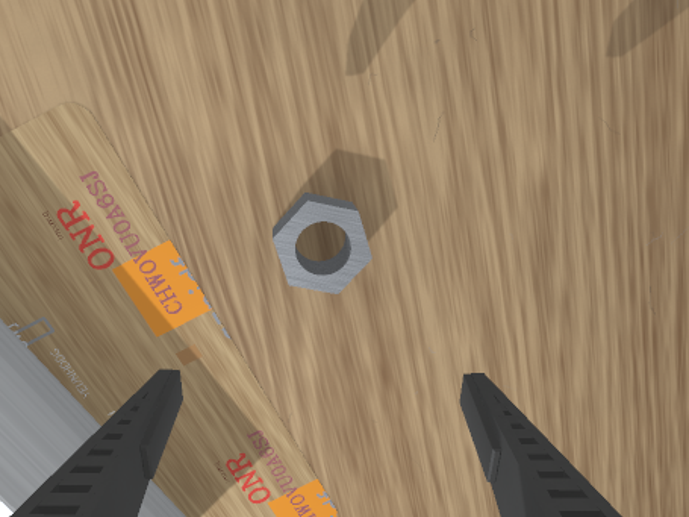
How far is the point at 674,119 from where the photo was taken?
25.1 centimetres

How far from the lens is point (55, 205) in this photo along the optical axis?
22.8 cm

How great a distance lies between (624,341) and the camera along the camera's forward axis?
28.5 cm

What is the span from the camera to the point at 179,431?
0.881 ft

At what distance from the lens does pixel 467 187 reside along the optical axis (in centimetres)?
24.9

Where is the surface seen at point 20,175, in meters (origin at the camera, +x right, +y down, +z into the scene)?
(-0.140, -0.036, 0.222)

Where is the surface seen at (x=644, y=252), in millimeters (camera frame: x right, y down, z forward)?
(150, -3, 270)

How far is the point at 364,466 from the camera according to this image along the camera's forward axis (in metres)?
0.289

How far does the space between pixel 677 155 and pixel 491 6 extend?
117 mm

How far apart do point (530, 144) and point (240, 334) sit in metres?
0.164

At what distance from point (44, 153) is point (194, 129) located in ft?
0.212

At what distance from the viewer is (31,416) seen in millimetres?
224

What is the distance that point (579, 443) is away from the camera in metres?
0.301

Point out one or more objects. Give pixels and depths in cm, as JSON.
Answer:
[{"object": "nut", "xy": [332, 267], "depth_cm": 23.9}]
